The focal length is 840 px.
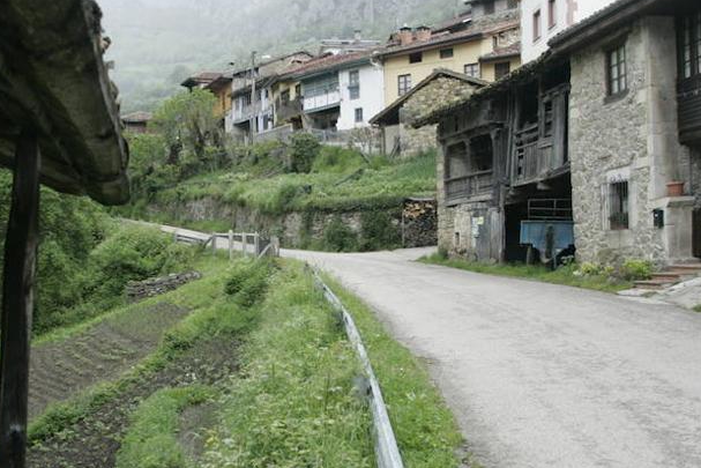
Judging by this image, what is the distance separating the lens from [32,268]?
9.17 ft

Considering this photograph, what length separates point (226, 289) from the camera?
21.8 meters

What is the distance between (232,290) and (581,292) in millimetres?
8898

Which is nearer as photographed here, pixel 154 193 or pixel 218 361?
pixel 218 361

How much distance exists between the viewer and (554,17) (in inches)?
1126

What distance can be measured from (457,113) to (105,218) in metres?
14.8

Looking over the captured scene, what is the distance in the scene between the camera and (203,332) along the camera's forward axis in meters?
18.5

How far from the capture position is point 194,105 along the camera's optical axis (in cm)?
5818

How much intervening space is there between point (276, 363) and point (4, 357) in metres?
8.38

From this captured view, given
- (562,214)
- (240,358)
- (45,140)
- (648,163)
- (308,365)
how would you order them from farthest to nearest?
1. (562,214)
2. (648,163)
3. (240,358)
4. (308,365)
5. (45,140)

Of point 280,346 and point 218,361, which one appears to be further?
point 218,361

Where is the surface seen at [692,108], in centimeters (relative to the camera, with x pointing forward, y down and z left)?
(1718, -237, -645)

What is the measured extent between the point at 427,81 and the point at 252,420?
37352mm

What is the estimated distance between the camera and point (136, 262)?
30.7 m

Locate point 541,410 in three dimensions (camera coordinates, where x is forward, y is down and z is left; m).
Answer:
(8.02, 1.66, -1.75)

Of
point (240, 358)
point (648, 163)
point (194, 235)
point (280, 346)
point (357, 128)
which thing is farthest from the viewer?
point (357, 128)

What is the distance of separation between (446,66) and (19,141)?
2027 inches

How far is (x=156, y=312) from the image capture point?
22924 millimetres

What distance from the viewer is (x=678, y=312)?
13.4 metres

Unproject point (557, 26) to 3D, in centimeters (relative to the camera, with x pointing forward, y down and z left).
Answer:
(2835, -659, -647)

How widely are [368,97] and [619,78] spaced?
3800 cm

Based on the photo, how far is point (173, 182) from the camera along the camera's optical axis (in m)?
56.9

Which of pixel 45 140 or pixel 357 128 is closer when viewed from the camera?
pixel 45 140
